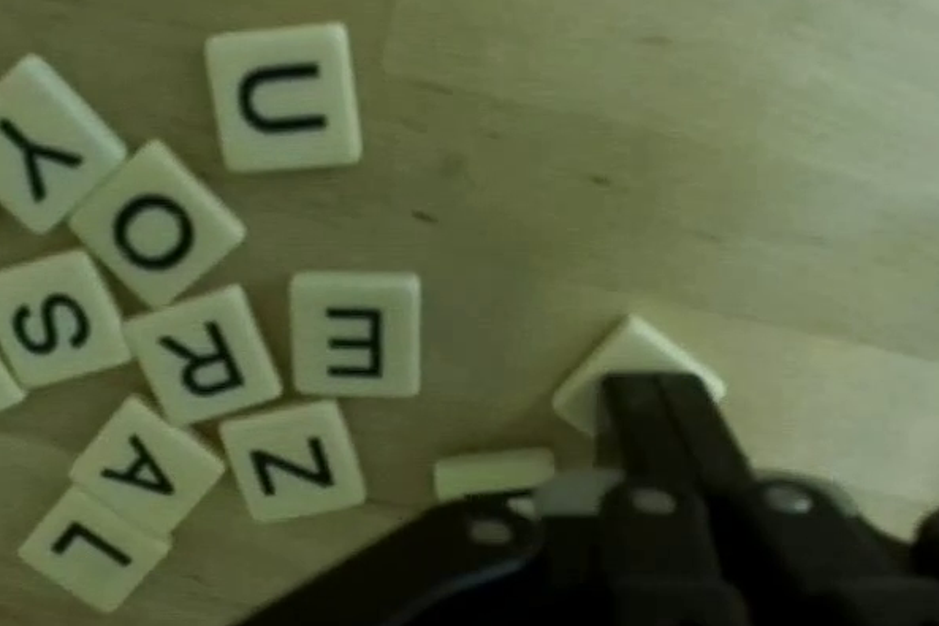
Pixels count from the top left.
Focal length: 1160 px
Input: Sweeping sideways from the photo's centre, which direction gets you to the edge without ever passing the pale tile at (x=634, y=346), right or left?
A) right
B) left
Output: B
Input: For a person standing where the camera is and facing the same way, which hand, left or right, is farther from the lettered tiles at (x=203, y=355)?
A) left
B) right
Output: B
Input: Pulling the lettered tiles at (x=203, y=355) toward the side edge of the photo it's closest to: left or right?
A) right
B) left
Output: B
